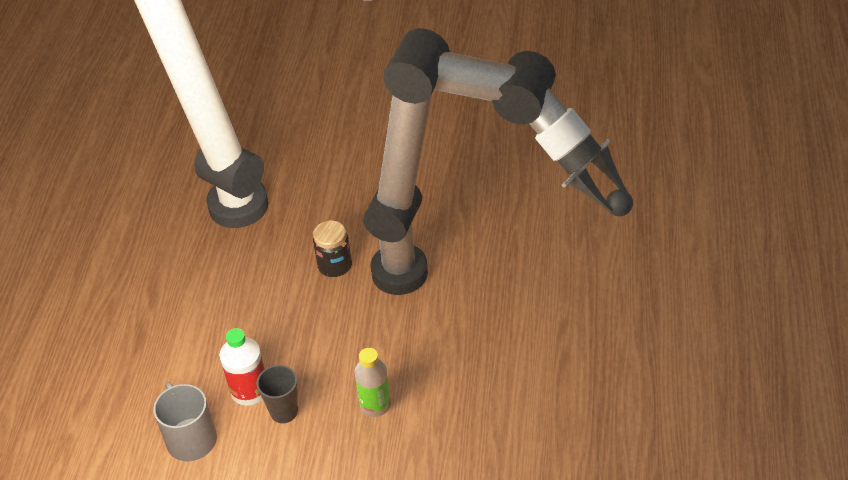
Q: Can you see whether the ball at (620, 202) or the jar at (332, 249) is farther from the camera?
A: jar
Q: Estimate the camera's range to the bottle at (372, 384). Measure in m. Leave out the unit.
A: 2.01
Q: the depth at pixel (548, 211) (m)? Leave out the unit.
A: 2.37
